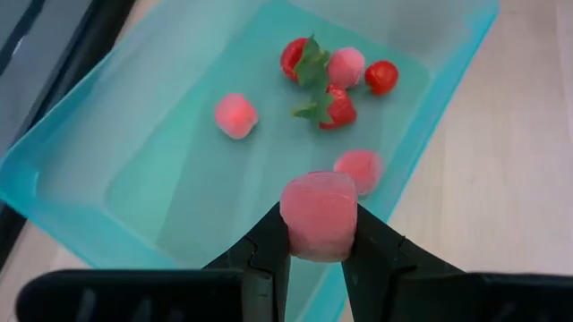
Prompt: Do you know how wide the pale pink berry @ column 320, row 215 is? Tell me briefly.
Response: The true width of the pale pink berry @ column 320, row 215 is 0.022 metres.

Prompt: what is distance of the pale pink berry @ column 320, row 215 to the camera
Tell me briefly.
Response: The distance between the lens and the pale pink berry @ column 320, row 215 is 0.086 metres.

